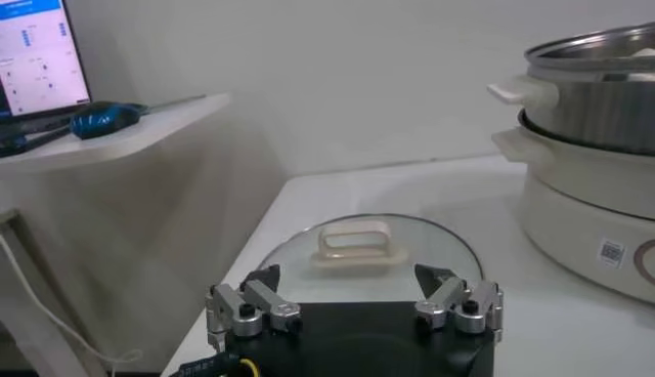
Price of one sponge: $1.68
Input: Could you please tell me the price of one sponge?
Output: $1.68
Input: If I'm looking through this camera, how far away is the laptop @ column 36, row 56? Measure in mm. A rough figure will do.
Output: 629mm
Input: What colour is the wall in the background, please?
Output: Light grey or off-white
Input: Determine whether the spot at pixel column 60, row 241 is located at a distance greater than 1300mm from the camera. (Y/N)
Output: N
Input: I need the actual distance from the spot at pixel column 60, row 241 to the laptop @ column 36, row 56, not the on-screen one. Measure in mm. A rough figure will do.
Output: 540mm
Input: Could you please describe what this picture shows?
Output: A robot gripper faces a glass lid with a pale handle on a white table, with a stacked electric cooker to the right and a laptop on a shelf-like surface to the left.
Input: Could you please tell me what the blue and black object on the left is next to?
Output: The laptop
